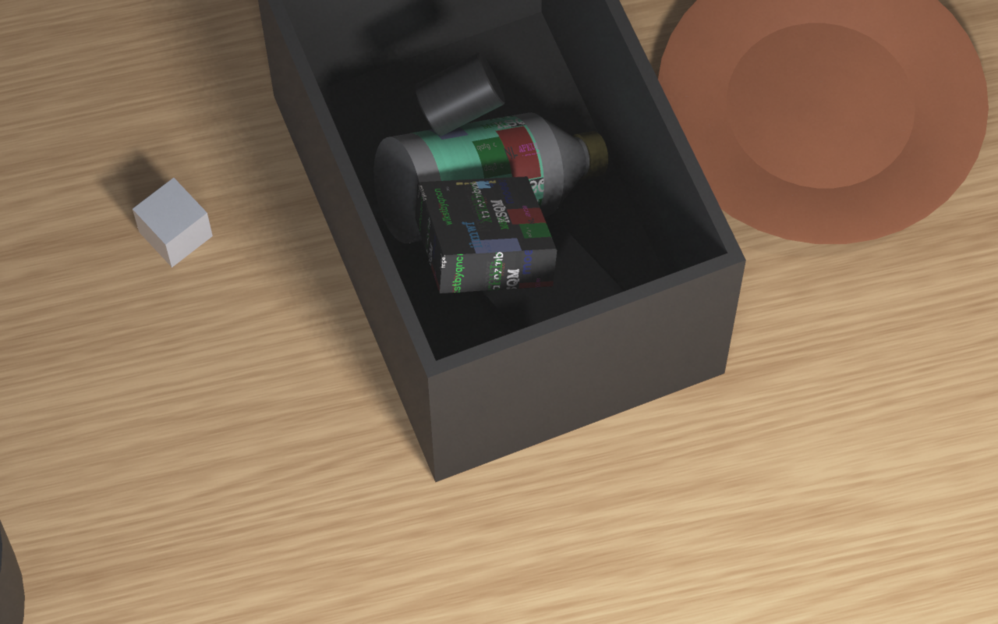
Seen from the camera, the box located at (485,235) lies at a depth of 160 cm.
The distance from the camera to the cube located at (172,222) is 172 cm.
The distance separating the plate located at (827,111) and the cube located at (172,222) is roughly 44 cm.
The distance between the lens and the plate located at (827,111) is 178 cm.
